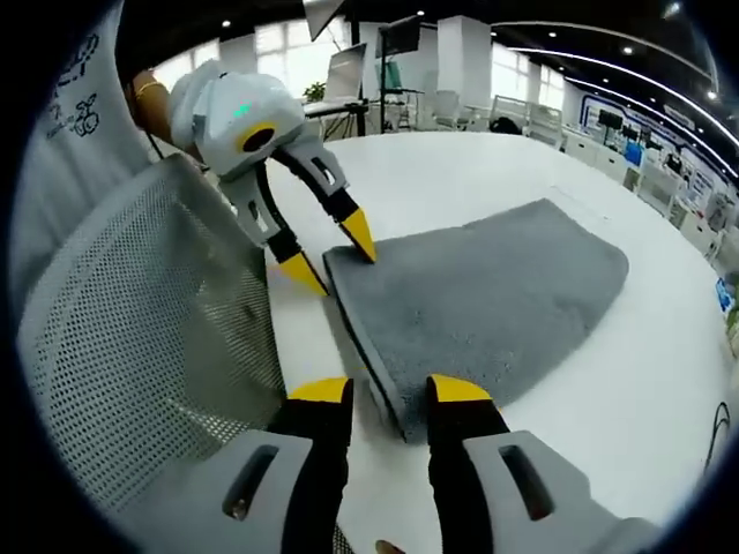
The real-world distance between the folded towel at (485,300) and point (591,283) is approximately 152 mm.
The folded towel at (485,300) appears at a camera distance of 194 mm.
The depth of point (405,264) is 226 mm.
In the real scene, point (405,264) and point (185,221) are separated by 216 mm, point to point.
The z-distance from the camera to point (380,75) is 1532 mm.
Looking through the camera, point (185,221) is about 169 mm away.
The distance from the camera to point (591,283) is 203 mm.
